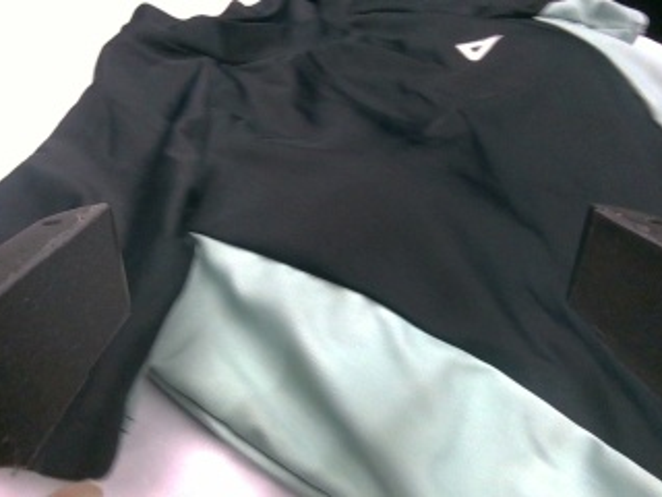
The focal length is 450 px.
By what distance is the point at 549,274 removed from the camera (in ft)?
0.568

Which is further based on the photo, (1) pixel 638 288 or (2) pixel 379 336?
(2) pixel 379 336

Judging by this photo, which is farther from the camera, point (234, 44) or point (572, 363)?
point (234, 44)

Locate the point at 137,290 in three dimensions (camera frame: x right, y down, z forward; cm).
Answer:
(-6.4, 1.4, 14.6)

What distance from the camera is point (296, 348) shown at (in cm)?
15.6

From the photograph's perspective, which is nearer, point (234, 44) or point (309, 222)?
point (309, 222)

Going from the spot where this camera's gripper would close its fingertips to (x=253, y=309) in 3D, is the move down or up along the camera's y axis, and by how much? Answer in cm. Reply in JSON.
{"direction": "down", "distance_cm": 2.6}

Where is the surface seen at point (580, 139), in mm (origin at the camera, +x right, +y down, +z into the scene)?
(122, -53, 221)

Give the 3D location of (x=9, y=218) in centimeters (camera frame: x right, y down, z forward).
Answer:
(-10.8, -1.0, 14.8)

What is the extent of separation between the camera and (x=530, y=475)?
5.70 inches

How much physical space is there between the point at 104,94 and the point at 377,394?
0.574ft

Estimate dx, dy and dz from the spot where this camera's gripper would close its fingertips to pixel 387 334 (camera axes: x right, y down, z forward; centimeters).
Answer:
(1.7, 3.5, 5.3)

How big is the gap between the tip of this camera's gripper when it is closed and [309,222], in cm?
6.5

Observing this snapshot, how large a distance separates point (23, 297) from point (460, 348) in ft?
0.447

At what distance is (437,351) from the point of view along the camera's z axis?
0.160 m

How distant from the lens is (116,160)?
7.08 inches

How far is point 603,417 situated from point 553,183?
4.00 inches

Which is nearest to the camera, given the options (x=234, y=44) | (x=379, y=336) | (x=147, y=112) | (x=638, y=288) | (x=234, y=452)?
(x=638, y=288)

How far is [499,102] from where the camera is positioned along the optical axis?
22.1cm

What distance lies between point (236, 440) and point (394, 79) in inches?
7.72

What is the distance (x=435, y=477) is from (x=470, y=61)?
0.700 ft

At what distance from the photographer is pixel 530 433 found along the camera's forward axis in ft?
0.499

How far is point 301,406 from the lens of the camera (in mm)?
145

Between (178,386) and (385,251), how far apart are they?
86mm

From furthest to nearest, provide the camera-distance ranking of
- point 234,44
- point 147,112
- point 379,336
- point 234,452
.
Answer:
point 234,44, point 147,112, point 379,336, point 234,452

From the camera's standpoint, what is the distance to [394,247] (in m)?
0.172

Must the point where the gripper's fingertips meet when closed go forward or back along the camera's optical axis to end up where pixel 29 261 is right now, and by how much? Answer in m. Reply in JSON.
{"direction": "back", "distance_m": 0.043}
